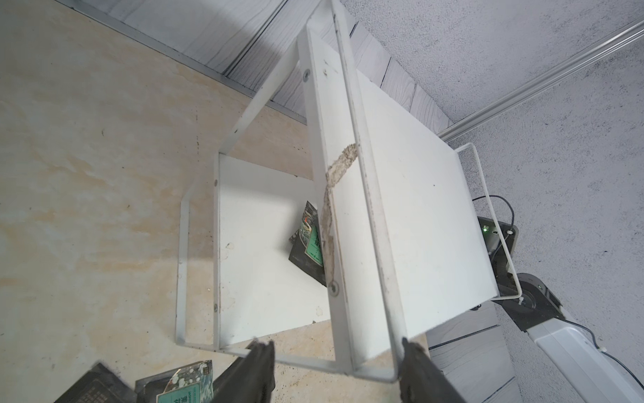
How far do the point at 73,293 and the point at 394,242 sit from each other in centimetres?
37.1

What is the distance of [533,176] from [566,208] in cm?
10.7

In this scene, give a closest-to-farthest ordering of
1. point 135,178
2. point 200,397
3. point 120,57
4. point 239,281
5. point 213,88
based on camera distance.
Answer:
point 239,281, point 200,397, point 135,178, point 120,57, point 213,88

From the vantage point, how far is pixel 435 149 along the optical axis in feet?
0.953

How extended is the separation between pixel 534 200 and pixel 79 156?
3.180 feet

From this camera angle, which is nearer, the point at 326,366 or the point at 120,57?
the point at 326,366

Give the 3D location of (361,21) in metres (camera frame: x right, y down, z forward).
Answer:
(0.079, -0.330, 0.483)

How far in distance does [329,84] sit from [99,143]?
0.365 metres

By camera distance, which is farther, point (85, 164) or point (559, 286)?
point (559, 286)

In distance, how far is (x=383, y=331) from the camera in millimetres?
124

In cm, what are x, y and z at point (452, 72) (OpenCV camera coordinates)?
(33.6, -30.7, 61.7)

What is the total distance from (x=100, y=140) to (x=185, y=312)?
0.258m

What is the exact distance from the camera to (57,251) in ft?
0.934

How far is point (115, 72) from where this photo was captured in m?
0.389

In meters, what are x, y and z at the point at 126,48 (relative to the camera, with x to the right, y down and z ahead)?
(-0.320, -0.233, 0.411)

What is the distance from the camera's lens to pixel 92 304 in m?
0.287

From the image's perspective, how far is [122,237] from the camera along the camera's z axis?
12.87 inches

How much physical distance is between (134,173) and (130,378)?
25.8 cm

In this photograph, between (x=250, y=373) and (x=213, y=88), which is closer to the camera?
(x=250, y=373)

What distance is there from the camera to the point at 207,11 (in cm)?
40.9

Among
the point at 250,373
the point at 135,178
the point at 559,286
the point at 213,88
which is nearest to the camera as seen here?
the point at 250,373

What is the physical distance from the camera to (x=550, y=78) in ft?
2.053

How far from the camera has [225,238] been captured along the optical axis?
0.257m
